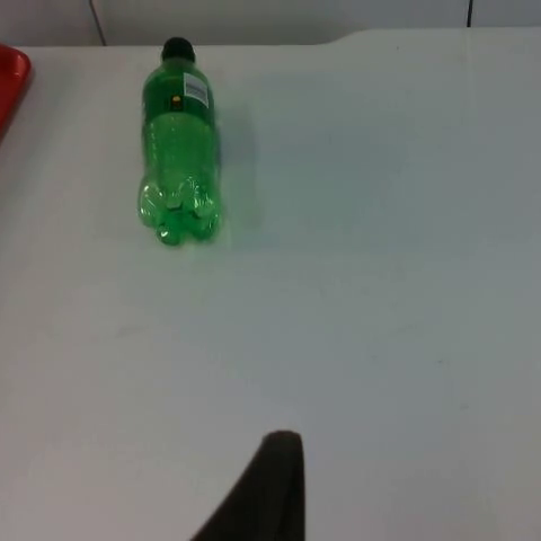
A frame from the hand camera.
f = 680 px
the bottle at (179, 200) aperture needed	0.061 m.
